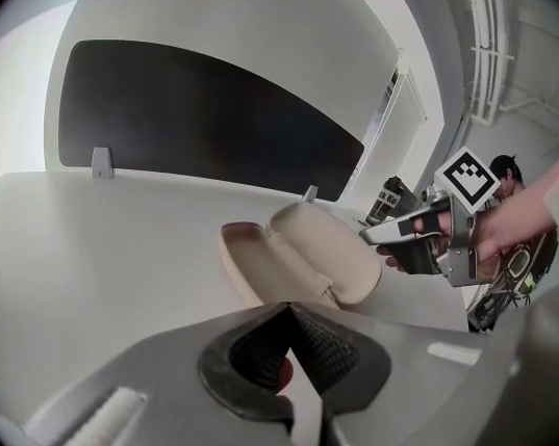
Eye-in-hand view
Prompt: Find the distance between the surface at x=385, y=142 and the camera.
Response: 88.2 centimetres

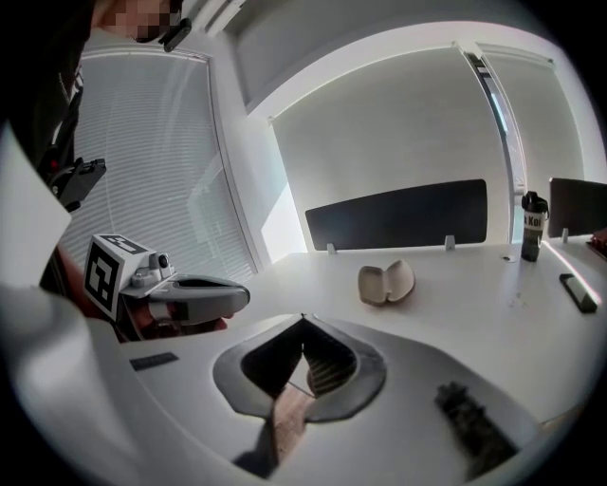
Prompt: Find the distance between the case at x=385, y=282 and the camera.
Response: 37.4 centimetres

